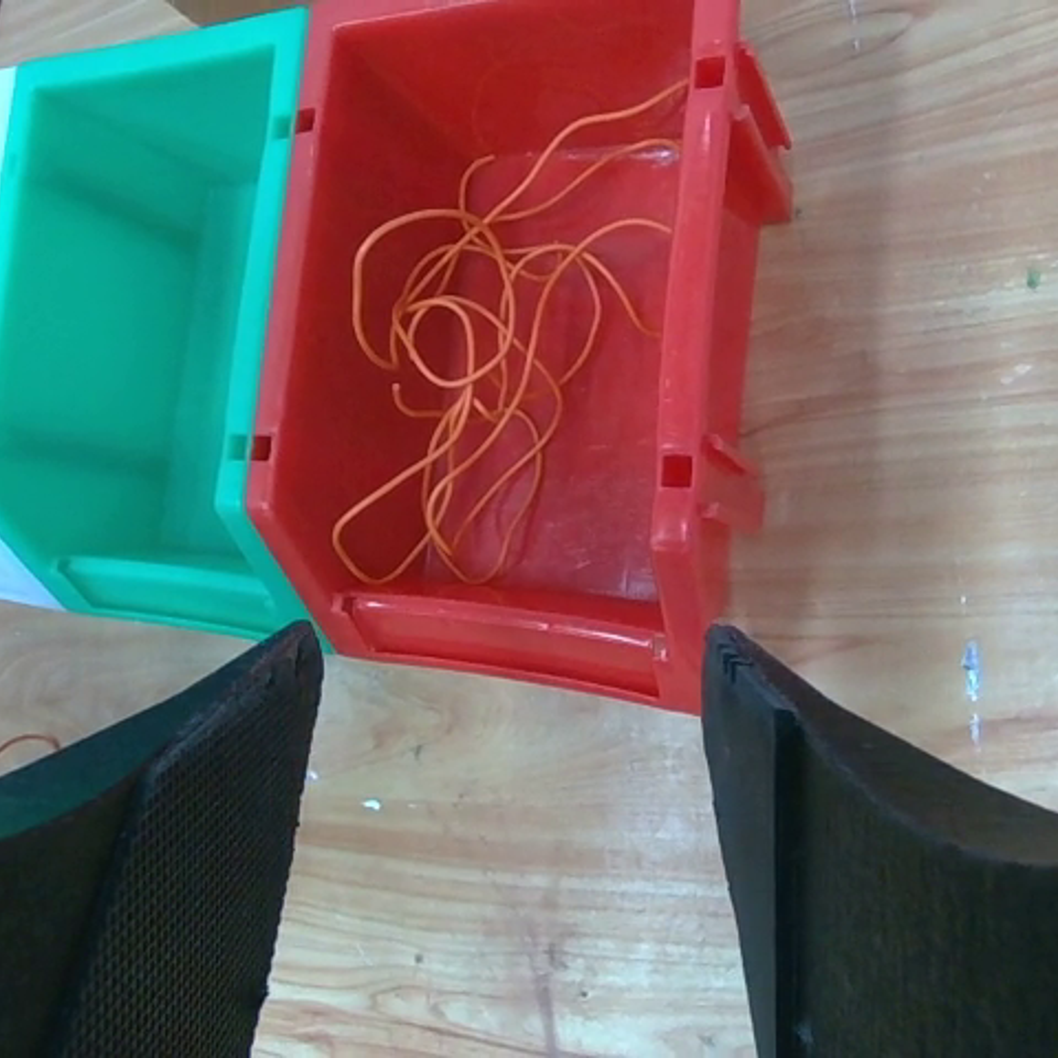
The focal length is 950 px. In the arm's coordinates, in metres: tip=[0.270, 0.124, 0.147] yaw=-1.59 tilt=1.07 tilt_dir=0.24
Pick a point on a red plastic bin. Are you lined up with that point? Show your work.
Red plastic bin: pixel (446, 82)
Where the gripper would land if lowered vertically: (676, 652)
Offset right in the picture ~ -0.064 m
Offset up in the picture ~ 0.161 m
Picture right, in the arm's axes = (cos(yaw), sin(yaw)) = (cos(-1.59), sin(-1.59)) = (-0.019, -1.000)
Picture up, in the arm's axes = (-sin(yaw), cos(yaw)) = (1.000, -0.019)
Move = offset right * picture right + offset up * picture up = -0.064 * (-0.019, -1.000) + 0.161 * (1.000, -0.019) = (0.162, 0.061) m
Goal = tip + move = (0.270, 0.124) + (0.162, 0.061) = (0.432, 0.185) m
Distance to move = sqrt(0.162**2 + 0.061**2) = 0.173 m
Lined up (within 0.02 m)? 0.173 >= 0.02, so no
